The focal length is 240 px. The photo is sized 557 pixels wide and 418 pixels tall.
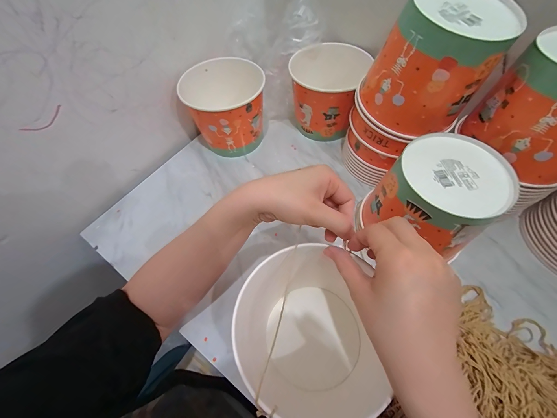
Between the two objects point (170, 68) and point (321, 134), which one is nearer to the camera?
point (170, 68)

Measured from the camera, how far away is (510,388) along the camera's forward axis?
0.886 ft

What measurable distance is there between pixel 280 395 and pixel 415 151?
14.10 inches

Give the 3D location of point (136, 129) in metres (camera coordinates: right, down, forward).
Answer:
(-0.272, -0.152, 0.462)

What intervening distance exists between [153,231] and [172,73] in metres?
0.300

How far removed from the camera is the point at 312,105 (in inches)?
18.34

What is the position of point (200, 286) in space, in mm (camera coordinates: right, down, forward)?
(-98, 96, 301)

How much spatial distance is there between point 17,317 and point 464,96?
2.759ft

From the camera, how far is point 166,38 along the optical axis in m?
0.412

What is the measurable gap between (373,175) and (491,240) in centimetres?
21.6

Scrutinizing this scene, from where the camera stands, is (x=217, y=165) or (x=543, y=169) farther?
(x=217, y=165)

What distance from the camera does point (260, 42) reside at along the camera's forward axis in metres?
0.565

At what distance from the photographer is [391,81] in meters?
0.328

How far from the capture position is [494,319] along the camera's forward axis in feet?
1.134

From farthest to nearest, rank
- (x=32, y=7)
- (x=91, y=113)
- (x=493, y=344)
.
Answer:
(x=91, y=113) > (x=493, y=344) > (x=32, y=7)

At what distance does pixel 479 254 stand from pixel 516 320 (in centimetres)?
9.9

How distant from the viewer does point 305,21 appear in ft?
1.537

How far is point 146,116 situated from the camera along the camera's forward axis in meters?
0.461

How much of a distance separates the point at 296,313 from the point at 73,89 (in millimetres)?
461

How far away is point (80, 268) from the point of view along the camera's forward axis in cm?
52.1

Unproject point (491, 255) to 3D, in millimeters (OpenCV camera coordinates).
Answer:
(345, 75, 390)

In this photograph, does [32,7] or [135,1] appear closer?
[32,7]

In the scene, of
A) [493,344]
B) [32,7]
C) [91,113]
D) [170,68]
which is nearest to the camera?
[32,7]
